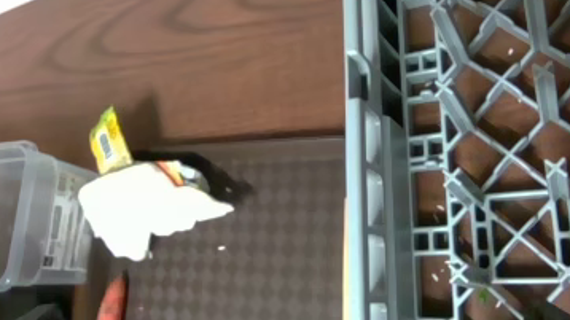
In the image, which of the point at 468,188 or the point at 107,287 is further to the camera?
the point at 107,287

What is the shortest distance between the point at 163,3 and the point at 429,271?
0.40m

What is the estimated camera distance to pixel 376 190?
33.0cm

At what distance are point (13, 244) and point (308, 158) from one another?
10.25 inches

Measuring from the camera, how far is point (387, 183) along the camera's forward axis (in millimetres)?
333

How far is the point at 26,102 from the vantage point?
0.65 metres

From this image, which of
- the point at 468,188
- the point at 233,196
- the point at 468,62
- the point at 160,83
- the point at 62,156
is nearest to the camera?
the point at 468,188

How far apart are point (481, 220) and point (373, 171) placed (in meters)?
0.09

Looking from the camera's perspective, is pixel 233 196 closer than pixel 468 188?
No

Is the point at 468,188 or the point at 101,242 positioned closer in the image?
the point at 468,188

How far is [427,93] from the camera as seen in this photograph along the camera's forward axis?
14.55 inches

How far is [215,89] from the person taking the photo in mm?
502

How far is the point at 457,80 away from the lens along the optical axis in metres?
0.38

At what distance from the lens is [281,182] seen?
17.14 inches

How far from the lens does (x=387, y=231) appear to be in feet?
1.06

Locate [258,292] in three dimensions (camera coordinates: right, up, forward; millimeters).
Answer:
(-21, -107, 420)

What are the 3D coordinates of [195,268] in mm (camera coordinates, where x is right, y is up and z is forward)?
(-79, -95, 457)

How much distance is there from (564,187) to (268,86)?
0.851ft

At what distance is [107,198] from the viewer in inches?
18.65

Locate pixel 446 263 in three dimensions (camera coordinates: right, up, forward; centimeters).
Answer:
(11.2, -7.2, 35.5)

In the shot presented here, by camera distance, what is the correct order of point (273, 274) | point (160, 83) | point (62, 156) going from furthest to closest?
point (62, 156), point (160, 83), point (273, 274)

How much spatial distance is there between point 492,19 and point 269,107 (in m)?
0.20

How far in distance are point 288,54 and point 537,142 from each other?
0.737 feet
